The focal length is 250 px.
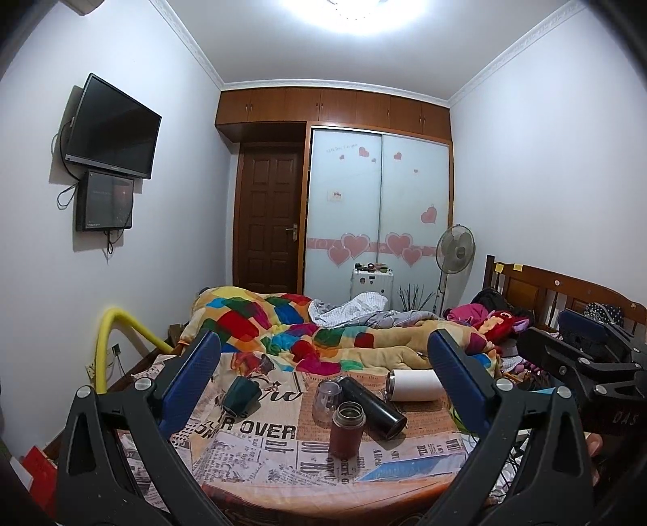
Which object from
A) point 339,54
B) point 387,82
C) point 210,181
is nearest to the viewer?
point 339,54

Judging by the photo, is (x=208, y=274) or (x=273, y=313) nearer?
(x=273, y=313)

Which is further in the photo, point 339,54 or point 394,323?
point 339,54

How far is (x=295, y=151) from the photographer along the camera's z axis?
2890 millimetres

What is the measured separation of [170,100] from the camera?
1310 millimetres

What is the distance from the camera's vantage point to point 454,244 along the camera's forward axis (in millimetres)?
1882

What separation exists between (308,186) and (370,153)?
721 millimetres

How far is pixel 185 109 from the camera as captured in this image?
5.167 feet

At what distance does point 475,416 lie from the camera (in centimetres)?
6.8

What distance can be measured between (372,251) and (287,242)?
1.099 metres

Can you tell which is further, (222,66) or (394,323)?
(222,66)

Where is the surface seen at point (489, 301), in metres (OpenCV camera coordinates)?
(1.089, 0.265, 1.362)

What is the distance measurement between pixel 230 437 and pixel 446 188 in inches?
106.85

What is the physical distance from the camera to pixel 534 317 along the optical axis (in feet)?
3.402

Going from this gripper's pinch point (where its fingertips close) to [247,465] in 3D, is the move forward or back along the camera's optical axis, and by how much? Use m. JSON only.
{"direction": "forward", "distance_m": 0.203}

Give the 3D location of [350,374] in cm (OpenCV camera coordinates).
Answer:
(8.6, 37.3, 75.9)

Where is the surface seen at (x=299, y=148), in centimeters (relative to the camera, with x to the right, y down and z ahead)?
(-31.5, -141.1, 288.3)

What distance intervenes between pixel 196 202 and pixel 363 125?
182.1cm

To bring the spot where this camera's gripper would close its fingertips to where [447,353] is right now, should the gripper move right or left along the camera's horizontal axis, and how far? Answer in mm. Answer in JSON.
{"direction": "right", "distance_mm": 56}

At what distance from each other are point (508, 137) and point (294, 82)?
6.893ft

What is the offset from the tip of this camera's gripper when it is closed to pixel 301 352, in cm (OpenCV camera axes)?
(-9.0, 32.5, 80.3)

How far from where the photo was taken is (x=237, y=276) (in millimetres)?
3082

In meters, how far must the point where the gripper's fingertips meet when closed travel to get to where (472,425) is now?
0.090

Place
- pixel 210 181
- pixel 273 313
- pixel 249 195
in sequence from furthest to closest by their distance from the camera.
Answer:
pixel 249 195
pixel 210 181
pixel 273 313

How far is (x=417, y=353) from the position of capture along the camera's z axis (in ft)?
2.878

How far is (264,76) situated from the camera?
202.3 cm

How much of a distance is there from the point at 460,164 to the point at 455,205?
1.472 ft
